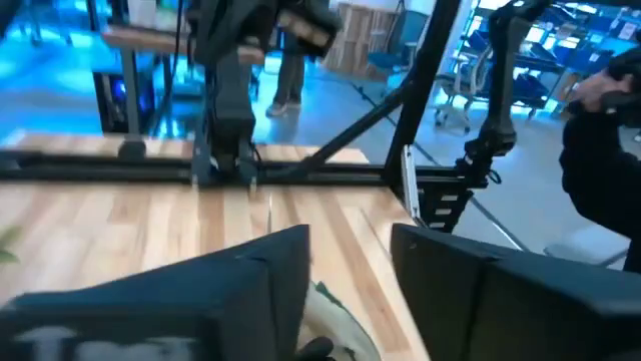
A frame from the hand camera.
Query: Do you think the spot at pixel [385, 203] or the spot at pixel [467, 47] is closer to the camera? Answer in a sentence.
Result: The spot at pixel [385, 203] and the spot at pixel [467, 47] differ in depth, and the closer of them is the spot at pixel [385, 203].
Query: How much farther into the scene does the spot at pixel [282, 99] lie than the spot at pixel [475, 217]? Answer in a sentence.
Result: The spot at pixel [282, 99] is farther from the camera than the spot at pixel [475, 217] by 1.00 m.
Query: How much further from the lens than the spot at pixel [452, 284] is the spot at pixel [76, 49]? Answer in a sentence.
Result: The spot at pixel [76, 49] is farther from the camera than the spot at pixel [452, 284] by 3.68 m.
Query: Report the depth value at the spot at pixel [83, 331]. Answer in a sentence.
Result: Seen from the camera, the spot at pixel [83, 331] lies at a depth of 0.03 m.
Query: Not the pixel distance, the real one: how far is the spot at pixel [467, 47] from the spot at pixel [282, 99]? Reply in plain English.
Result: Straight-line distance, the spot at pixel [467, 47] to the spot at pixel [282, 99]: 2.39 m.
